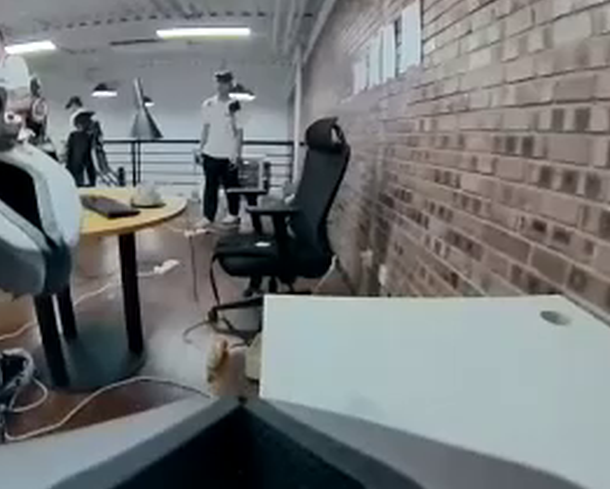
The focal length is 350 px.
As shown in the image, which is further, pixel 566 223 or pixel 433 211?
pixel 433 211

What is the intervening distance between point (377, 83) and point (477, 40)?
99.7cm

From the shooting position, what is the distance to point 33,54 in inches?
145.51

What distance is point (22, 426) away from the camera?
0.939 metres

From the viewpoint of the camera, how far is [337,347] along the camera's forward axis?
0.464 m

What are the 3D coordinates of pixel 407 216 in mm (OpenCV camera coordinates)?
(429, -114, 1469)

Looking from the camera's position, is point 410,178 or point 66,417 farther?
point 410,178

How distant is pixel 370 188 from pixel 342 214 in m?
0.711

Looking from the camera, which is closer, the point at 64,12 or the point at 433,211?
the point at 433,211

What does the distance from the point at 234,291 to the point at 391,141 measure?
130.2cm

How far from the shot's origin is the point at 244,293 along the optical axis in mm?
2183

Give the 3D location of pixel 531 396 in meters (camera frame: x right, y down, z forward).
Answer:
(0.264, 0.173, 0.369)

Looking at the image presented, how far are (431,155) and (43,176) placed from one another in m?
1.278

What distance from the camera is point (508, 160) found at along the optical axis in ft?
2.677

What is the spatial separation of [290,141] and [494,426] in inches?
186.02

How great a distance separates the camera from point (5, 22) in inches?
120.20

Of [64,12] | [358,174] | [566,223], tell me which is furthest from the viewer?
[64,12]

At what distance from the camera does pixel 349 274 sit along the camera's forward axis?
243.5 cm

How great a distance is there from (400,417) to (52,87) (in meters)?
5.686

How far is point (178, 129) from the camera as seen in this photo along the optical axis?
4.415 m

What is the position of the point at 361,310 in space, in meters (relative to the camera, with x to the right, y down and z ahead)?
(0.090, 0.104, 0.566)

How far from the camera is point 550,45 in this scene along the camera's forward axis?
0.626m

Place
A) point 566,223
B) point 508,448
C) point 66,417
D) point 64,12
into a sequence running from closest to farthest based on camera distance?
point 508,448, point 566,223, point 66,417, point 64,12
